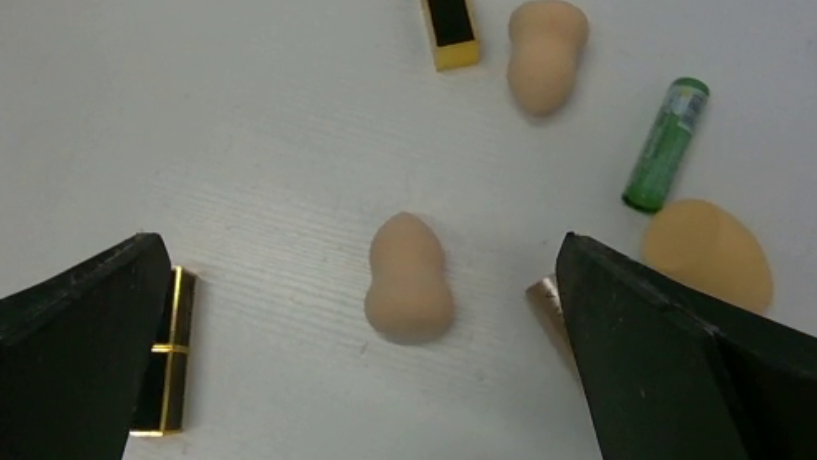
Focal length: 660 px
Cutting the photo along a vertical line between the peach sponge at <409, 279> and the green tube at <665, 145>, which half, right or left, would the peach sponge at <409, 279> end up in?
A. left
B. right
A.
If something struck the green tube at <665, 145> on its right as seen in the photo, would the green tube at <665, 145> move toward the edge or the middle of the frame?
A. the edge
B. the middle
B.
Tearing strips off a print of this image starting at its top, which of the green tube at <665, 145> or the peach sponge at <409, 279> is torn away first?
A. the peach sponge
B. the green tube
B.
